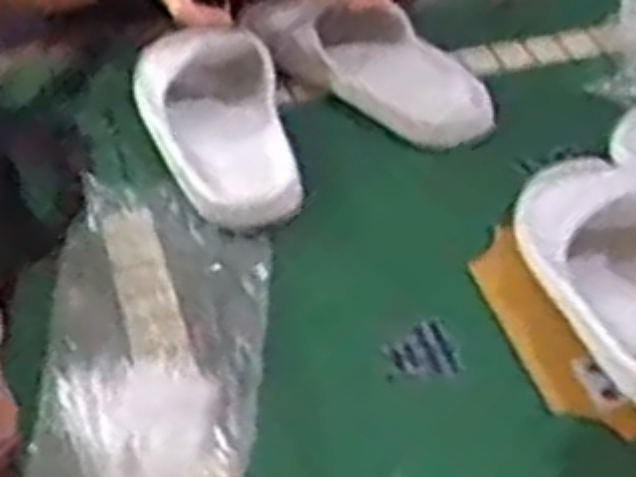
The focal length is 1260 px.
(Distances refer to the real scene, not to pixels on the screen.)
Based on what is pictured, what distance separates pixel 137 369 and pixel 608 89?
469 mm

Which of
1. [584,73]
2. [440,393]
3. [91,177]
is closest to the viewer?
[440,393]

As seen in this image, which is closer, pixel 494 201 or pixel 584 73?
pixel 494 201

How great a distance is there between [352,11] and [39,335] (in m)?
0.406

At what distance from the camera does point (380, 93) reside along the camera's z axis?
1.011 meters

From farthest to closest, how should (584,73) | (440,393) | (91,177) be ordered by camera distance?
(584,73), (91,177), (440,393)

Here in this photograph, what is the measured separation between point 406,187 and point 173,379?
11.09 inches

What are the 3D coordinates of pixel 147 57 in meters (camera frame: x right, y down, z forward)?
(-0.141, -0.150, 1.044)

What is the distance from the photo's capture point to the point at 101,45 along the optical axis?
1.103 meters

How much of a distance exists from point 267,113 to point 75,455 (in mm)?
353

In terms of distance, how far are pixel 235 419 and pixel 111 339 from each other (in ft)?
0.370

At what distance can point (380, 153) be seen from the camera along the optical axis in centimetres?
99.9

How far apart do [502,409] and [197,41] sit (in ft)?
1.323

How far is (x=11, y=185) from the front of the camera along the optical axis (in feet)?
2.992

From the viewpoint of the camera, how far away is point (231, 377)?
0.773 m

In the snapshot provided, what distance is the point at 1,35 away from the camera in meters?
1.146

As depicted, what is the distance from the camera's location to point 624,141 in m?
0.959

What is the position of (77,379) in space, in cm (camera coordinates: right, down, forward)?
(-14.9, 8.7, 77.2)

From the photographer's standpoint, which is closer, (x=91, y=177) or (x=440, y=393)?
(x=440, y=393)

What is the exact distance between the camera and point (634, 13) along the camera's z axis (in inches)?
43.02

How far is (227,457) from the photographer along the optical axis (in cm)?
72.3

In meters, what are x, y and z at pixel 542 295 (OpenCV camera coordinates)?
(0.148, 0.038, 0.831)

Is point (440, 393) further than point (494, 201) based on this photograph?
No
